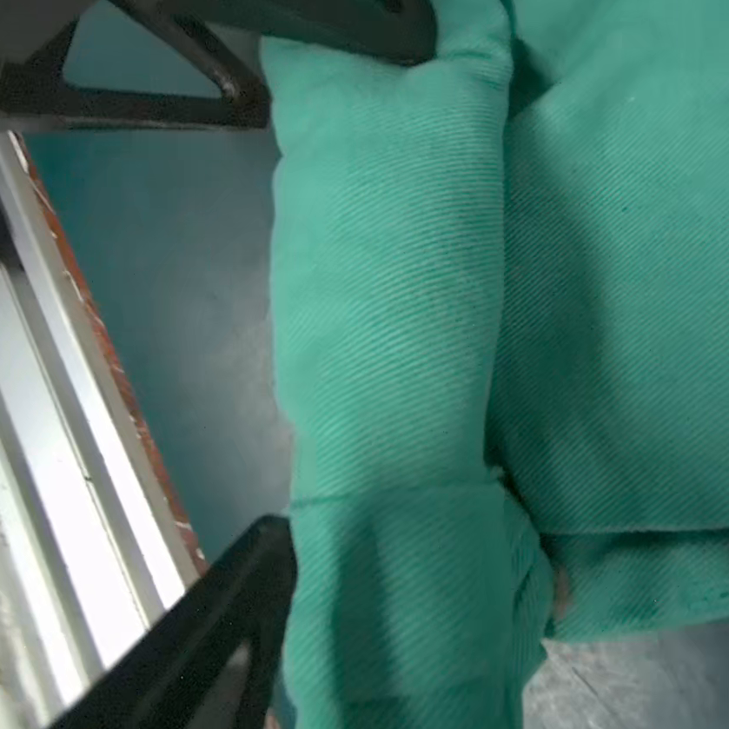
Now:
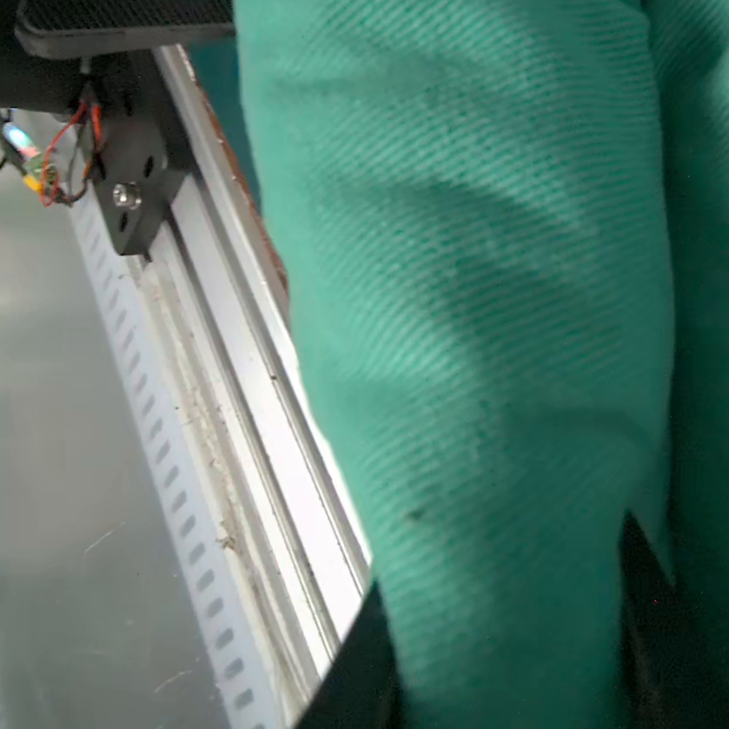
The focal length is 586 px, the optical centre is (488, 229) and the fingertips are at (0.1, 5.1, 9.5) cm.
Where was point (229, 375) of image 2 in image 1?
[22, 481]
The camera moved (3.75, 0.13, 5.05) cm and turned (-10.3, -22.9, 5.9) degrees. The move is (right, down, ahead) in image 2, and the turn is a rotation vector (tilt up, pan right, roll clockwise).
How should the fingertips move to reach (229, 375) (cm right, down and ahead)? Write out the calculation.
In image 1: (22, 481)
Lens distortion: small
Without the rotation = (22, 481) rotated by (10.3, 22.9, -5.9) degrees = (354, 356)
Shift in x = 354 - 229 = 125 px
Pixels from centre = 354 - 488 = -134 px
Depth = (focal length · move right - pixels from centre · move ahead) / shift = (586 · 3.75 - (-134) · 5.05) / 125 = (2197.5 - (-676.7)) / 125 = 2874.2 / 125 = 23.0 cm
Right of the camera ≈ -10.2 cm
Down from the camera ≈ 5.4 cm
Offset = (right, down, depth) - fingertips = (-10.2, 5.4, 23.0) - (0.1, 5.1, 9.5) = (-10.3, 0.3, 13.5) cm
Would closing now pinch that exact spot? no
